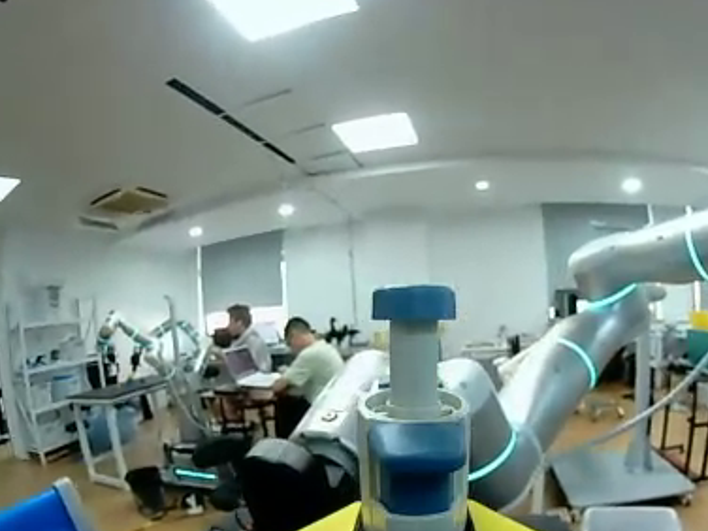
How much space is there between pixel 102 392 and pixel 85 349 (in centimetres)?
190.8

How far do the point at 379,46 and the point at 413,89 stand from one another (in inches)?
22.83

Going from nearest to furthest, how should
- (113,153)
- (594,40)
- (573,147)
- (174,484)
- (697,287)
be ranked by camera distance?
(594,40) → (174,484) → (113,153) → (573,147) → (697,287)

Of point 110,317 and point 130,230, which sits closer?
point 110,317

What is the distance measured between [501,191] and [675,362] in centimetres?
312.1

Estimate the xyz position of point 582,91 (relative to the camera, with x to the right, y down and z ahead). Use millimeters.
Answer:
(1520, -1339, 2321)

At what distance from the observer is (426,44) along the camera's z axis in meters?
2.02

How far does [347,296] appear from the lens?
5.60 meters

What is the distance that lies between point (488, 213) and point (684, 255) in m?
5.10

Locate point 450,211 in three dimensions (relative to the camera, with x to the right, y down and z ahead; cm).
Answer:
(130.0, -76.4, 536.5)

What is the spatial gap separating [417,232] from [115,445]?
4387 mm

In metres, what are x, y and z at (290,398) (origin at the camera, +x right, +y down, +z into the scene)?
(-0.414, 0.824, 2.419)

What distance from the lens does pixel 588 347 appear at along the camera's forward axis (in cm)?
45.5

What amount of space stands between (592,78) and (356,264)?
4018 millimetres

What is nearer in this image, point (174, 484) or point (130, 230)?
point (174, 484)

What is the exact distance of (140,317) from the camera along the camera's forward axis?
527.4 cm

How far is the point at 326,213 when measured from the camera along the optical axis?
537.6 centimetres

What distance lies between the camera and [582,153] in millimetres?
3412

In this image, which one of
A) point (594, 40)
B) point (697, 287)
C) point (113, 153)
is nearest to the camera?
point (594, 40)

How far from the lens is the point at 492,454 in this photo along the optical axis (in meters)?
0.33

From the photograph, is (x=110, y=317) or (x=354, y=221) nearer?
(x=110, y=317)

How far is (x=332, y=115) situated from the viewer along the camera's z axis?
2.90 meters

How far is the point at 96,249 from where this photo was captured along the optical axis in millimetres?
4690
